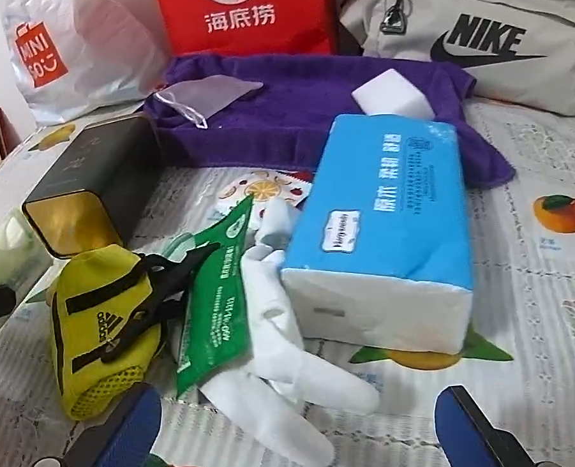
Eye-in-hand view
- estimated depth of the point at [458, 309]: 16.1 centimeters
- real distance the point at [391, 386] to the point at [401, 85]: 25.7 centimeters
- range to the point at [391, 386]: 17.8 centimeters
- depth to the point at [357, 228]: 18.1 centimeters
